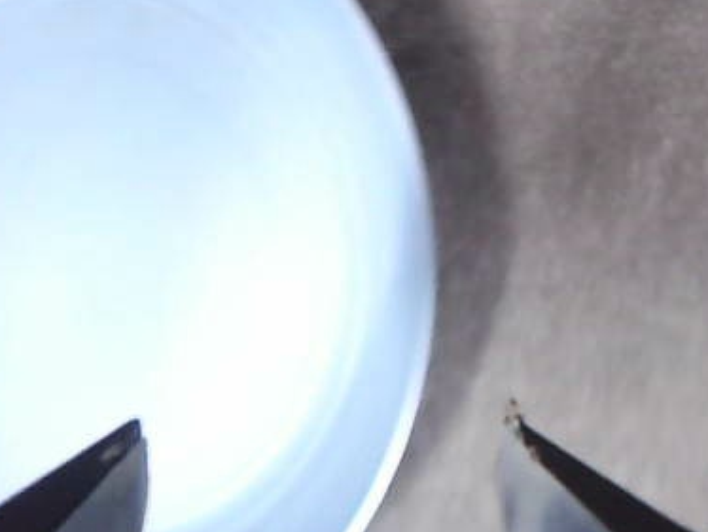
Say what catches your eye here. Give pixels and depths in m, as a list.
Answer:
- blue plate (63,243): 0.223 m

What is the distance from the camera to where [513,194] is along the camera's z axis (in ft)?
0.629

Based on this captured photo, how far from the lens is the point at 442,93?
0.195 metres

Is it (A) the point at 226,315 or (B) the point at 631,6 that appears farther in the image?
(A) the point at 226,315

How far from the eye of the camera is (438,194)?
0.196 m

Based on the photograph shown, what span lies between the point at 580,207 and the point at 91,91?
0.125 meters

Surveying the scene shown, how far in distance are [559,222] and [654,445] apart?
5.2 centimetres

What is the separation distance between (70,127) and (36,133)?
0.034 ft

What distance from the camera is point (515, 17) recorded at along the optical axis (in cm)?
19.0

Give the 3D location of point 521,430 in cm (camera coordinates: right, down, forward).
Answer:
(2.5, 2.4, 12.6)

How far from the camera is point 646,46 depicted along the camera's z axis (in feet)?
0.601

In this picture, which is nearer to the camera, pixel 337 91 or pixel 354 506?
pixel 354 506

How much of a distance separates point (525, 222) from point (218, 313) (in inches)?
3.06

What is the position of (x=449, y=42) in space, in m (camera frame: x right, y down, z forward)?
(0.022, -0.050, 0.194)

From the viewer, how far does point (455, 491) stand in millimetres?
199

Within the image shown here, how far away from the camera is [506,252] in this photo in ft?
0.633

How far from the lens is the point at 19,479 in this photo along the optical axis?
0.231m

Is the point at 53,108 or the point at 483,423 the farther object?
the point at 53,108
